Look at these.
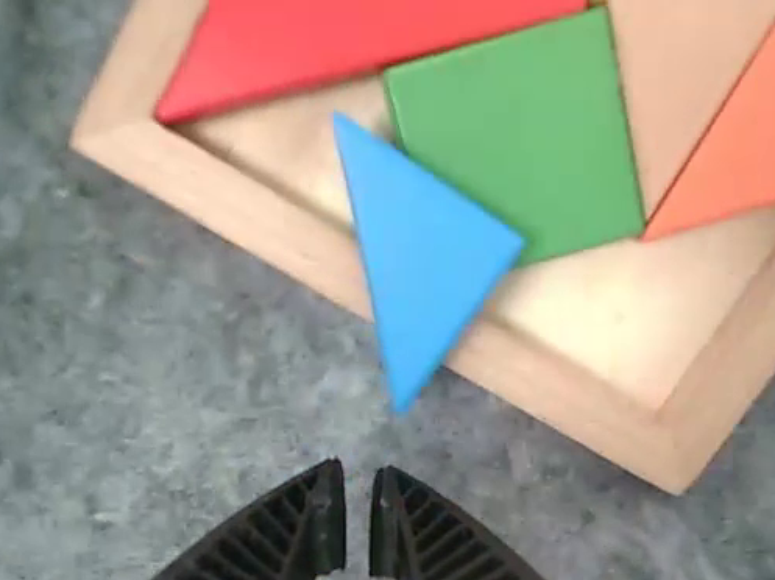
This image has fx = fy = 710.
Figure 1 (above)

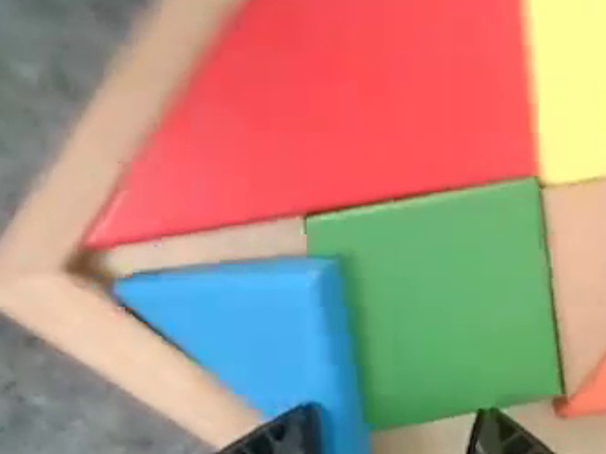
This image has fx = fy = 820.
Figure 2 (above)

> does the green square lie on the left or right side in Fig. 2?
right
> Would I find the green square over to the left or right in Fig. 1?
right
